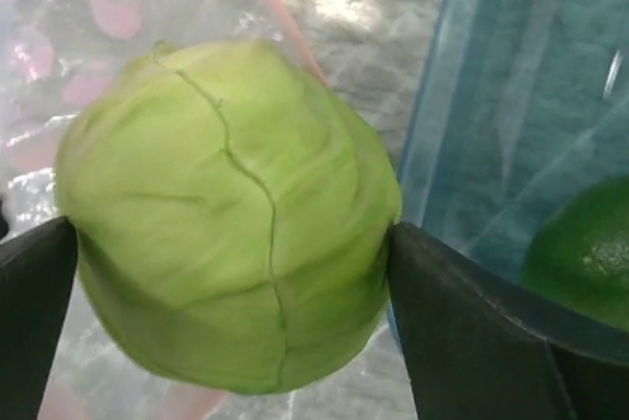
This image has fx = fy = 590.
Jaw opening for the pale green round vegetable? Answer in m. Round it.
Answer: around 0.08 m
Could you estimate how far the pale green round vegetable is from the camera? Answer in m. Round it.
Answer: around 0.13 m
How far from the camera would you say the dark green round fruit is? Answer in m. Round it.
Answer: around 0.22 m
